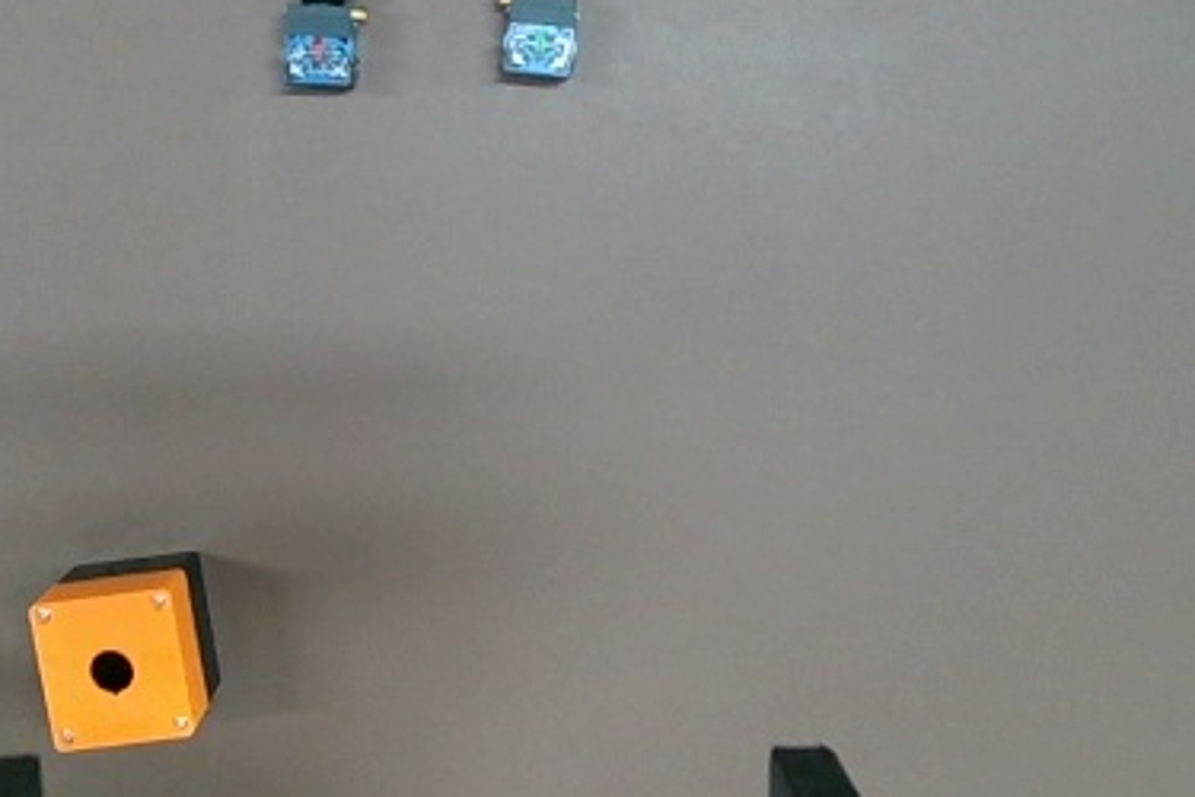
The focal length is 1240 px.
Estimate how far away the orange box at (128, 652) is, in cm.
60.9
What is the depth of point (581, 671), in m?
0.67
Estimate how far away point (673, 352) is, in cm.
64.9
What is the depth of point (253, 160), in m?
0.64
